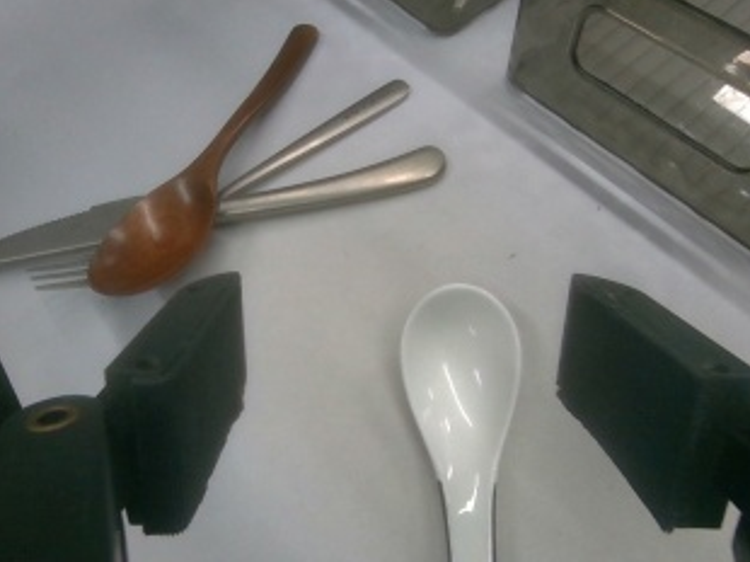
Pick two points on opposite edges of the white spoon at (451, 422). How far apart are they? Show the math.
Real span ≈ 3.3 cm
Endpoints: (417, 422), (509, 422)
Apparent span = 509 - 417 = 92 px
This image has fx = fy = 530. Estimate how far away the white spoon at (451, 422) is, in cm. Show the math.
Depth = focal length · real span / apparent span = 530 · 3.3 / 92 = 19.0 cm
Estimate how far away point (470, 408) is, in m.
0.193
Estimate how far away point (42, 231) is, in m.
0.243
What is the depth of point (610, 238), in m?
0.218
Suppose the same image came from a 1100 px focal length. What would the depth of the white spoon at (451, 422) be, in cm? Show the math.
Depth = focal length · real span / apparent span = 1100 · 3.3 / 92 = 39.5 cm
